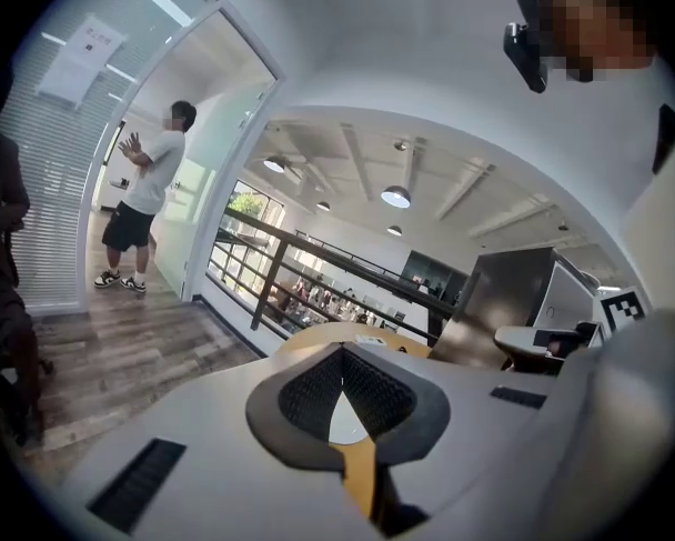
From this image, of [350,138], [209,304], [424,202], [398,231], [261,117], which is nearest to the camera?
[261,117]

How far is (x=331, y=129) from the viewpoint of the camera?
113.99 inches

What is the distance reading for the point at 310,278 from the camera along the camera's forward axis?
118.9 cm

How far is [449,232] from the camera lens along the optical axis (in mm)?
4639

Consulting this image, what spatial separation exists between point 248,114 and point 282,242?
121.6 centimetres

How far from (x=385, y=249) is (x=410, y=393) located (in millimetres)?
6022

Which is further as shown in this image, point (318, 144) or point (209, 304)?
point (318, 144)

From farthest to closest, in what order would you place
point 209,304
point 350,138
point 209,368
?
1. point 350,138
2. point 209,304
3. point 209,368

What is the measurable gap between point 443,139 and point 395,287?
1.150 metres

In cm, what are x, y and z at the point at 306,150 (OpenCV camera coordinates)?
(-83.8, -325.4, 391.4)

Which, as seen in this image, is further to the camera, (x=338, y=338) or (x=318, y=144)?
(x=318, y=144)

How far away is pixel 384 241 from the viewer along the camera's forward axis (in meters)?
5.727

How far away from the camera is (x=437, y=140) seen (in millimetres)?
950

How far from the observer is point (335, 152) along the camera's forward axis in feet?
12.016

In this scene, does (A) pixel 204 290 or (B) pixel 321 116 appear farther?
(A) pixel 204 290

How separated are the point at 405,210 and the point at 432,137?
4395 millimetres

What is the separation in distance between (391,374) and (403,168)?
14.496 feet

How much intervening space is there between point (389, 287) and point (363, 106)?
1.380m

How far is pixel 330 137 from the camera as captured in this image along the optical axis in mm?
3150

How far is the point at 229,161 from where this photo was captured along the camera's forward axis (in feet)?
3.581

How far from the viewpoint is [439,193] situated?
3.653 meters

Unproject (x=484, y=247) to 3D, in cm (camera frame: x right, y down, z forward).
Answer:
(462.0, -68.0, 425.1)

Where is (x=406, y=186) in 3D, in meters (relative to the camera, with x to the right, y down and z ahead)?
(1.836, -2.219, 3.941)
